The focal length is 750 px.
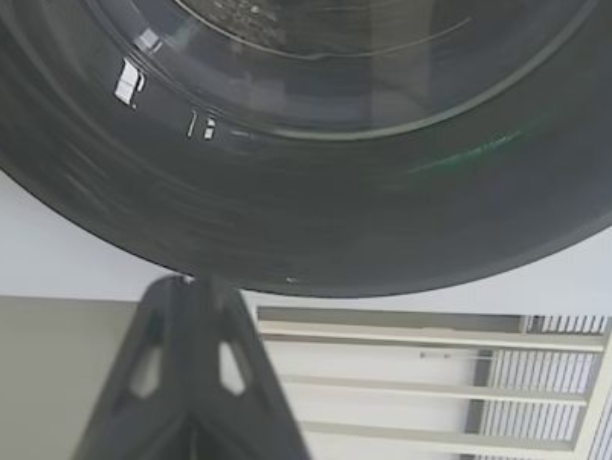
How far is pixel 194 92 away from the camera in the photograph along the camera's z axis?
406 mm

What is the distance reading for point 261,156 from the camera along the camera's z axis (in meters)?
0.409

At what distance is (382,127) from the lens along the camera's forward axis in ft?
1.357

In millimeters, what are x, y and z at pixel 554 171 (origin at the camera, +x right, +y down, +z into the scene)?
(124, -30, 391)

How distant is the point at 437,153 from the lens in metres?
0.402

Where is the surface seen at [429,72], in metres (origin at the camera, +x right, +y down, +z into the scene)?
(0.067, -0.085, 0.410)

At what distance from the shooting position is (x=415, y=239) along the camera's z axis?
415mm

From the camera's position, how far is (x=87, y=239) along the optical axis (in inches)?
19.05

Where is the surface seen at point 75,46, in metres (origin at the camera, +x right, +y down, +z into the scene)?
(-0.118, -0.094, 0.367)

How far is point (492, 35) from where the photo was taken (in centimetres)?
39.4

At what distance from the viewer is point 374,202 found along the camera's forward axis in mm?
411

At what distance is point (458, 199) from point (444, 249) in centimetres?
2.9

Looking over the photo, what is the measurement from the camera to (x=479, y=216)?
1.330ft
